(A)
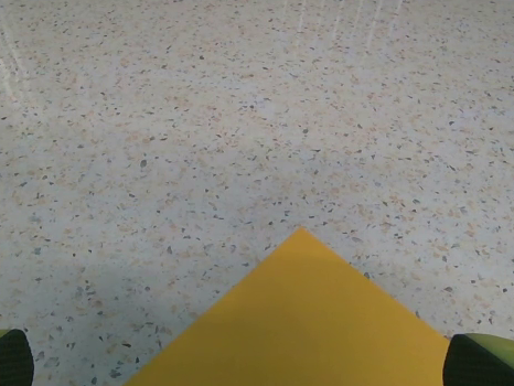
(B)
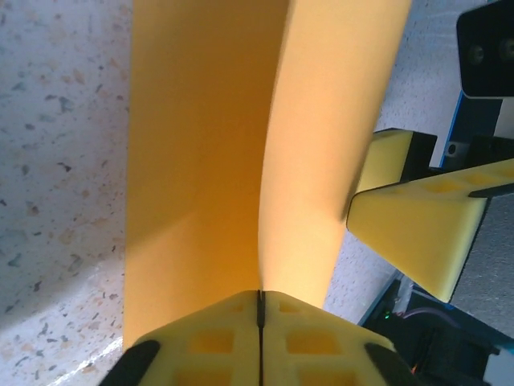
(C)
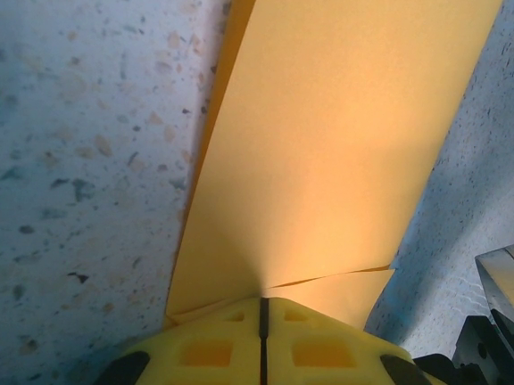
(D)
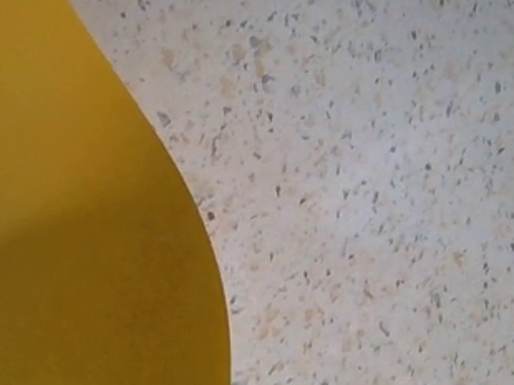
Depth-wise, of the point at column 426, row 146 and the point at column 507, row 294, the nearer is the point at column 426, row 146.
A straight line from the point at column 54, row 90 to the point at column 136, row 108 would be 0.019 m long.
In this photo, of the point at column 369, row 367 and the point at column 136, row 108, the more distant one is the point at column 369, row 367.
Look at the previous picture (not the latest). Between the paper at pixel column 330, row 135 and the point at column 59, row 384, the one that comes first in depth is the point at column 59, row 384.
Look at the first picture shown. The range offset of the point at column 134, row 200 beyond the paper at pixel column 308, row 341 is 0.040 m.
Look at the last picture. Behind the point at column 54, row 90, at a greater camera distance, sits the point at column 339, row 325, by 0.053 m.
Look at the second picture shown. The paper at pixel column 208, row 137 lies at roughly 0.098 m from the camera.
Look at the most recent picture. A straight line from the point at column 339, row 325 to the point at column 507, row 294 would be 0.089 m long.
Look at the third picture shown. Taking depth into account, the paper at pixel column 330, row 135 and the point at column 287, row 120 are 0.017 m apart.
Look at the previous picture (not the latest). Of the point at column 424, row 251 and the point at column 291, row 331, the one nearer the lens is the point at column 291, row 331.
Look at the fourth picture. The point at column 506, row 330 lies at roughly 0.241 m from the camera.
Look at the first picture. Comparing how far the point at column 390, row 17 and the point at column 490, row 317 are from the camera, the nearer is the point at column 490, row 317.
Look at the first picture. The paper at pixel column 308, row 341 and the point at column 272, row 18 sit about 0.257 m from each other.
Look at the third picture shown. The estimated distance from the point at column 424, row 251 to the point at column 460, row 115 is 0.071 m.
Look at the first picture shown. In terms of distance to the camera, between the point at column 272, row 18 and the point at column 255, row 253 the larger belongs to the point at column 272, row 18.
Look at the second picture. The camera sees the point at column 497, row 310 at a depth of 0.099 m.
